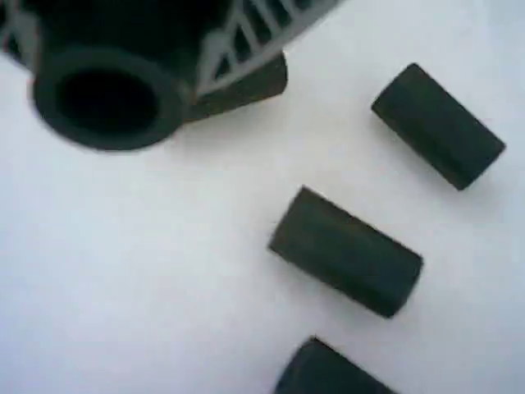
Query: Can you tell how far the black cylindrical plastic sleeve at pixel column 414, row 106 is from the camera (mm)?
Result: 171 millimetres
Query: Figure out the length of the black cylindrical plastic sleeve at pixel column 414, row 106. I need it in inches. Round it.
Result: 2 inches
